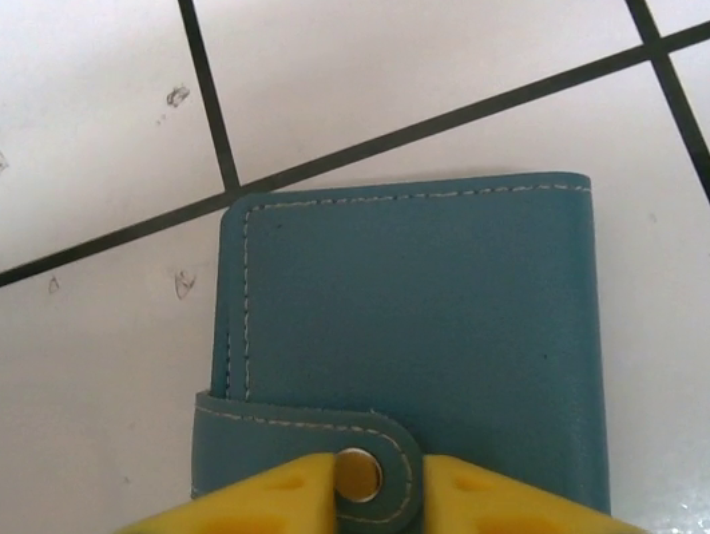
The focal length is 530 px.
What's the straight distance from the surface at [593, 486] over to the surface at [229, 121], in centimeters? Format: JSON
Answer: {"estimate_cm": 11.1}
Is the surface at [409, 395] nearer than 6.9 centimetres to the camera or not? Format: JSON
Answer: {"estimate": false}
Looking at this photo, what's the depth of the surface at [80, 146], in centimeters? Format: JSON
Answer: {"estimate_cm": 13.9}
